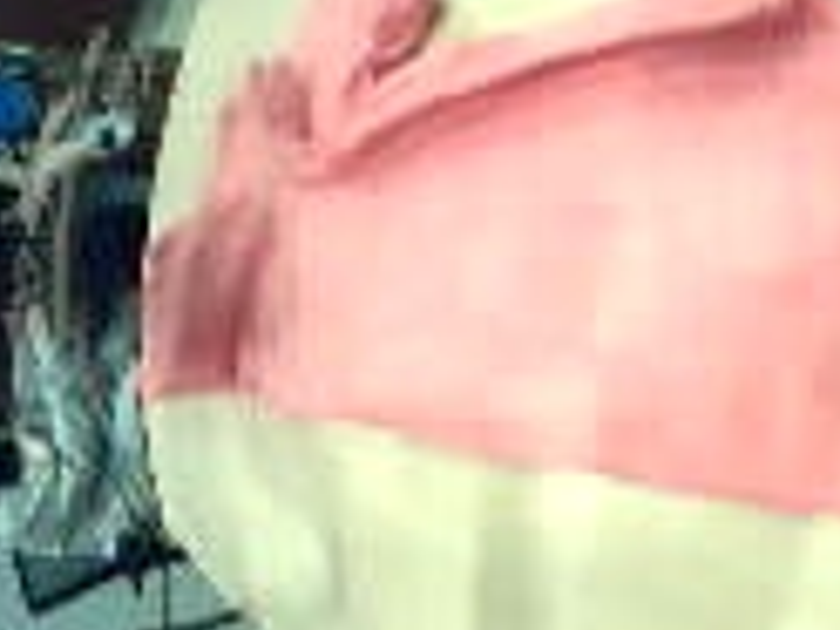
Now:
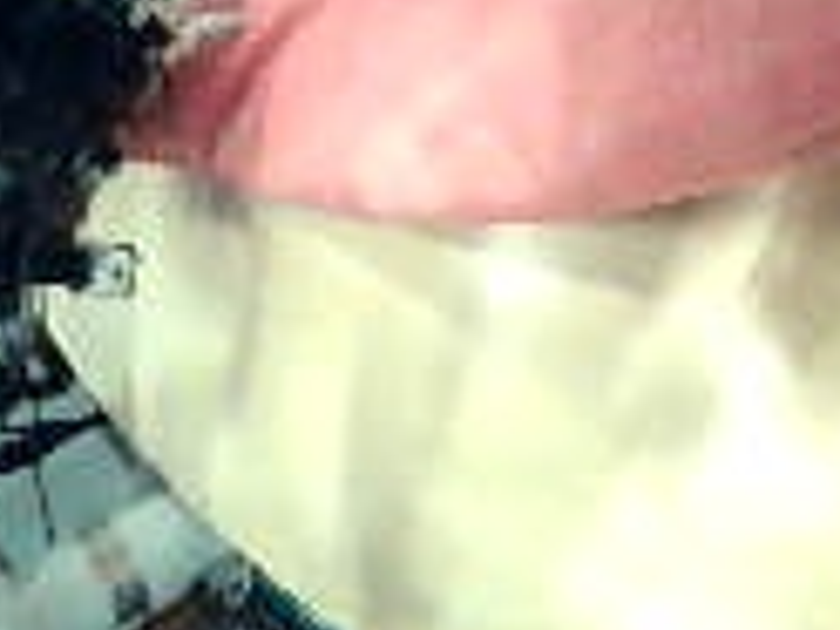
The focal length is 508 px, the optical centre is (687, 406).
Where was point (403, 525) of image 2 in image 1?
out of view
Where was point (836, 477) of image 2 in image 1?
out of view
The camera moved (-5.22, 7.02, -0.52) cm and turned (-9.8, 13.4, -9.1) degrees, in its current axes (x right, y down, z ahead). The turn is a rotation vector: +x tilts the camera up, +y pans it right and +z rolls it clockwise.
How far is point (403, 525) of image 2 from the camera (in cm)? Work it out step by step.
Same point in image 1: out of view, so can't triangulate
Estimated depth ≈ 31.1 cm
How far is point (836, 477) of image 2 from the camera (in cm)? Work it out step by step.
Same point in image 1: out of view, so can't triangulate
Estimated depth ≈ 25.9 cm
